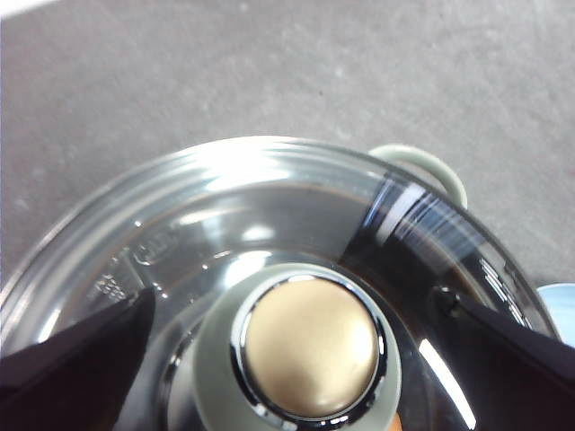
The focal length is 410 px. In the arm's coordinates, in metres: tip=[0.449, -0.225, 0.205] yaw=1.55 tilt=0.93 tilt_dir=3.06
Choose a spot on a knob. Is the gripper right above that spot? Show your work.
Knob: pixel (310, 346)
Where the gripper would land: (293, 298)
Error right in the picture: about 0.004 m
Error up in the picture: about -0.017 m
Picture right, in the arm's axes = (cos(yaw), sin(yaw)) = (cos(1.55), sin(1.55)) = (0.021, 1.000)
Picture up, in the arm's axes = (-sin(yaw), cos(yaw)) = (-1.000, 0.021)
Move = error right * picture right + error up * picture up = 0.004 * (0.021, 1.000) + (-0.017) * (-1.000, 0.021) = (0.017, 0.004) m
Target = tip + move = (0.449, -0.225) + (0.017, 0.004) = (0.466, -0.221) m
Length of the move = sqrt(0.017^2 + 0.004^2) = 0.017 m
Lined up (within 0.02 m)? 0.017 < 0.02, so yes
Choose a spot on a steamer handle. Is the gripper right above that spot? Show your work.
Steamer handle: pixel (422, 166)
Where the gripper would land: (293, 298)
Error right in the picture: about 0.085 m
Error up in the picture: about 0.114 m
Picture right, in the arm's axes = (cos(yaw), sin(yaw)) = (cos(1.55), sin(1.55)) = (0.021, 1.000)
Picture up, in the arm's axes = (-sin(yaw), cos(yaw)) = (-1.000, 0.021)
Move = error right * picture right + error up * picture up = 0.085 * (0.021, 1.000) + 0.114 * (-1.000, 0.021) = (-0.112, 0.087) m
Target = tip + move = (0.449, -0.225) + (-0.112, 0.087) = (0.337, -0.138) m
Length of the move = sqrt((-0.112)^2 + 0.087^2) = 0.142 m
Lined up (within 0.02 m)? 0.142 >= 0.02, so no
